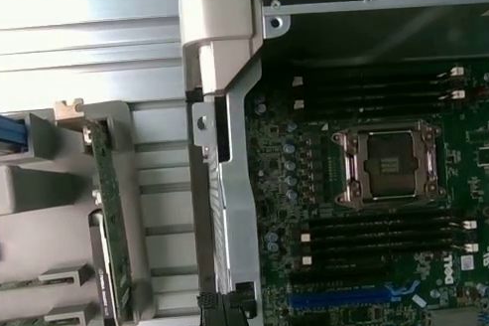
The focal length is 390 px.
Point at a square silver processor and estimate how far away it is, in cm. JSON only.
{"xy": [389, 158], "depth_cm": 35.3}
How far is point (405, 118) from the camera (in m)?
0.35
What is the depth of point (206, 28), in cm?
20.5
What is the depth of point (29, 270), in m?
0.36
